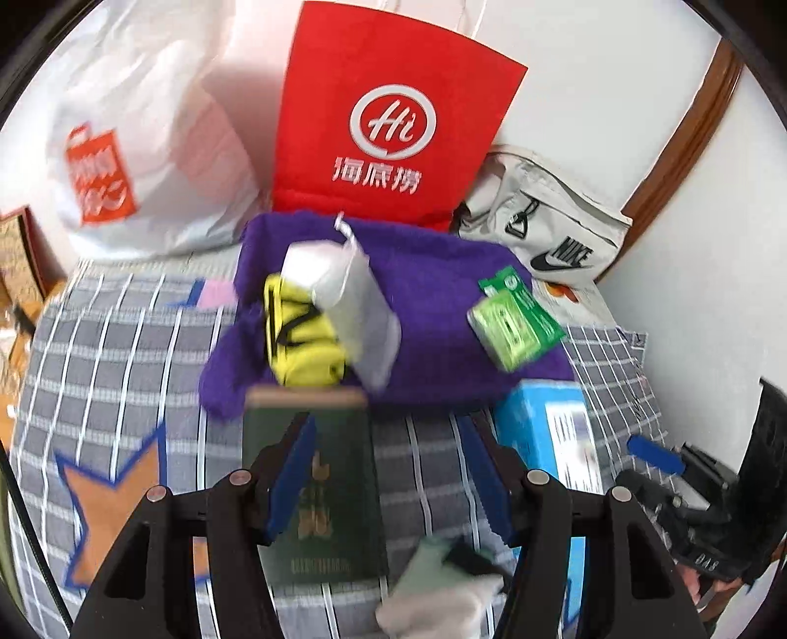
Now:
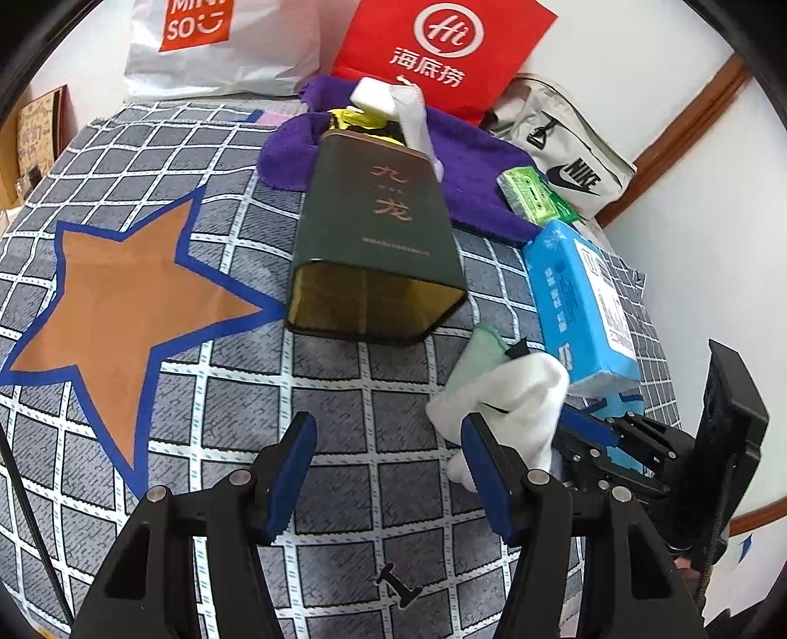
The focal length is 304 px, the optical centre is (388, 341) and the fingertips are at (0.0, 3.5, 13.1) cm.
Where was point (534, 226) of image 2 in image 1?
[507, 379]
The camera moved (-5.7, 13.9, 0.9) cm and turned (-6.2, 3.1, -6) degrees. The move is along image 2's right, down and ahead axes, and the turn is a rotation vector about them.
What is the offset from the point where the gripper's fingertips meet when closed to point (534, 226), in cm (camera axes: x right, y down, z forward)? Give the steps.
Same point in image 1: (507, 379)
Lens distortion: too large to triangulate
Estimated depth ≈ 25.8 cm
Right of the camera ≈ 14.3 cm
Down from the camera ≈ -11.3 cm
From the fingertips = (right, down, depth) - fingertips = (14.3, -11.3, 25.8) - (0.0, 3.5, 13.1) = (14.3, -14.8, 12.7) cm
Between the fingers? no
